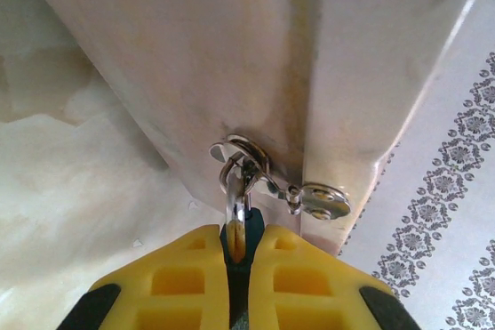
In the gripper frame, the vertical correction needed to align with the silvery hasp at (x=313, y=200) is 1.3 cm up.
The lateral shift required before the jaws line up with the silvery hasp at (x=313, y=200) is 1.9 cm to the right.
